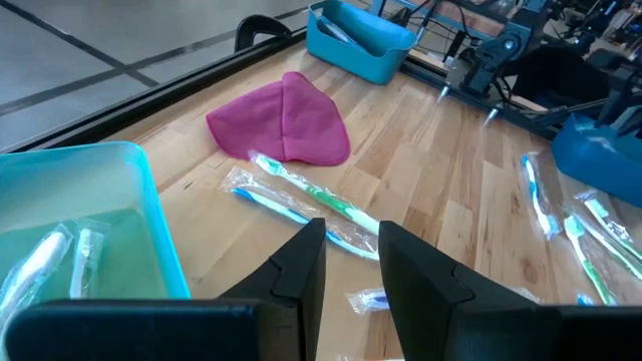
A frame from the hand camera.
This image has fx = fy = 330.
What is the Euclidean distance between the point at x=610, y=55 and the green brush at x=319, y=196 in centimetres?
51.1 cm.
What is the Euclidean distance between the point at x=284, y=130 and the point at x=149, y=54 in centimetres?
232.1 cm.
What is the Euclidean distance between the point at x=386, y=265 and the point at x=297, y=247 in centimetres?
2.9 cm.
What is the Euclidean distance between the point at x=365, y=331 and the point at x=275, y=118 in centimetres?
28.5 cm.
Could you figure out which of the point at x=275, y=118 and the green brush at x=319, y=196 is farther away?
The point at x=275, y=118.
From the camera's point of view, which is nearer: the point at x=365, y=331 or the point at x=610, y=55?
The point at x=365, y=331.
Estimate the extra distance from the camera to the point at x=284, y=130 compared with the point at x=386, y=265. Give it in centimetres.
33.2 cm.
